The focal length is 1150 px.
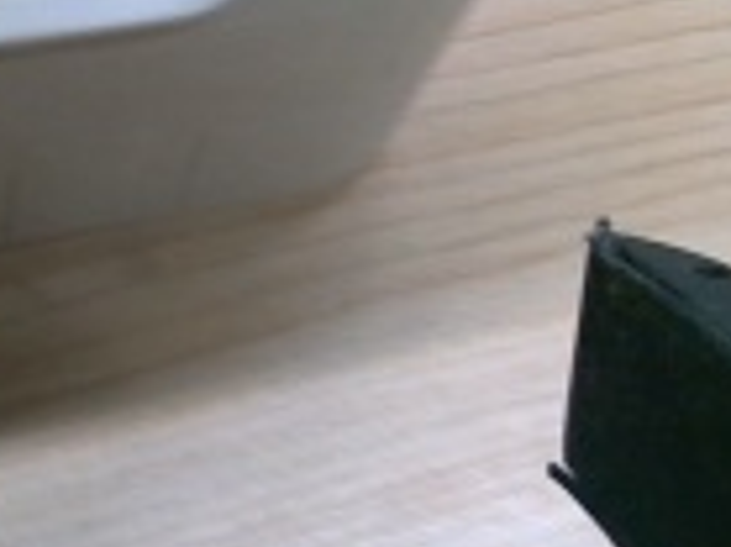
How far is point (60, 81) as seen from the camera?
126mm

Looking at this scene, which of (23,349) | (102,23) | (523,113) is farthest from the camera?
(523,113)

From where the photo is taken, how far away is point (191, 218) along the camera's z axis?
0.554 ft

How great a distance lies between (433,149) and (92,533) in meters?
0.087

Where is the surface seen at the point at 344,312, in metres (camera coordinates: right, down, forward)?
(-0.004, 0.006, 0.168)

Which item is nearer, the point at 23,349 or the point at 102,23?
the point at 102,23

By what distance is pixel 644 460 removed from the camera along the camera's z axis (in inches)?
3.81

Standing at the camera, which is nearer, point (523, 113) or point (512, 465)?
point (512, 465)

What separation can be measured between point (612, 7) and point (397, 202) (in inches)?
2.76

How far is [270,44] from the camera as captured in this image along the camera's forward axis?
13.6 centimetres

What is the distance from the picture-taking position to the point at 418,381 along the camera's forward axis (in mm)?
166

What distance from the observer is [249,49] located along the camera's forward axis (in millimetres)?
135

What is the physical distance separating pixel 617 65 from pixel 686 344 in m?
0.134

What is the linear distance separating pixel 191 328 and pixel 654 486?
0.257 ft

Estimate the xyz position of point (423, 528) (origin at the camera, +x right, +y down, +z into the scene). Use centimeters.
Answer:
(0.7, 3.3, 15.3)

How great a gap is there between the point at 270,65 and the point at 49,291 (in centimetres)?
4.5

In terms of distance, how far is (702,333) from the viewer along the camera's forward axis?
0.089m

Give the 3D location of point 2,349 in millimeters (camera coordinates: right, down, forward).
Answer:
(-48, 10, 147)

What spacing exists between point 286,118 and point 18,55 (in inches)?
1.69

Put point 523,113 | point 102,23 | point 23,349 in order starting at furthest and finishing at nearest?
1. point 523,113
2. point 23,349
3. point 102,23

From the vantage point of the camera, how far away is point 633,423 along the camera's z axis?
0.322ft

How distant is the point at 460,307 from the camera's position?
176mm
